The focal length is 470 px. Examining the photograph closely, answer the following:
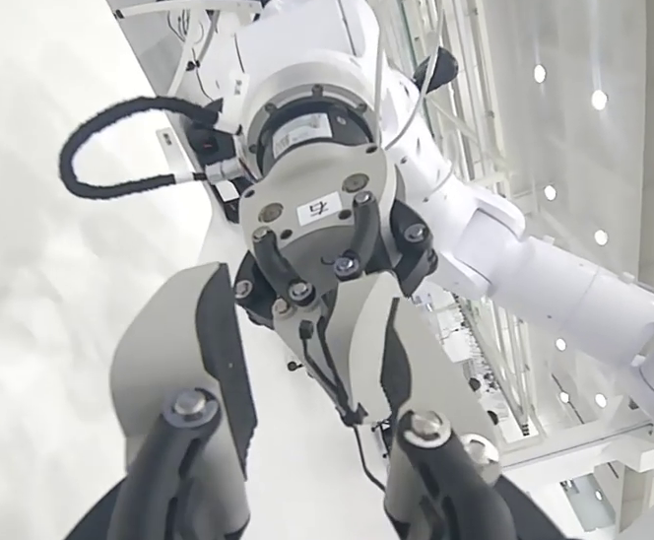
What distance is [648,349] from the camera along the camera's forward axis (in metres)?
0.453

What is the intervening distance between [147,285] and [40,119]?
0.503ft

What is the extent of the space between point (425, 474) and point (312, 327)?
9.6 centimetres

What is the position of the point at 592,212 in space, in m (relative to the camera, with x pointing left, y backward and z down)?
(-3.078, -5.551, -0.666)

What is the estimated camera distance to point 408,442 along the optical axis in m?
0.079

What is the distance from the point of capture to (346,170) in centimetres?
20.8

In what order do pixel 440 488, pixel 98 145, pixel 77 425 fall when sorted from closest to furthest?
pixel 440 488, pixel 77 425, pixel 98 145

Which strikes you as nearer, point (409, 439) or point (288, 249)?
point (409, 439)

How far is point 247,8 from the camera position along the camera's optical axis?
7.111 ft

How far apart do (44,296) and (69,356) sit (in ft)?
0.135

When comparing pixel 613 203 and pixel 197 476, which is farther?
pixel 613 203

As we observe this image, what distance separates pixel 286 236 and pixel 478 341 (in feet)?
20.704

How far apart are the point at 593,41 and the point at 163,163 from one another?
5452mm

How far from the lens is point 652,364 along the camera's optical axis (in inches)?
17.74

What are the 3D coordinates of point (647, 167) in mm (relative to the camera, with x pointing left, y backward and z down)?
(-3251, -4845, -1046)

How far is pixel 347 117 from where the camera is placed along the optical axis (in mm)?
239

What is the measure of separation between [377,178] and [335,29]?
0.425 feet

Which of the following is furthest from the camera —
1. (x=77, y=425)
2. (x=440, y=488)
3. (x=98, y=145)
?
(x=98, y=145)

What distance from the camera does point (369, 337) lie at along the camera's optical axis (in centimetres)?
15.1

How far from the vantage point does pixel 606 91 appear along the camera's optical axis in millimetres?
4898

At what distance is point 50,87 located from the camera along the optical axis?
379mm

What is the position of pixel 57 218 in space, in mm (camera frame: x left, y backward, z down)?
(192, -330, -37)

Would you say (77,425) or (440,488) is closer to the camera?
(440,488)
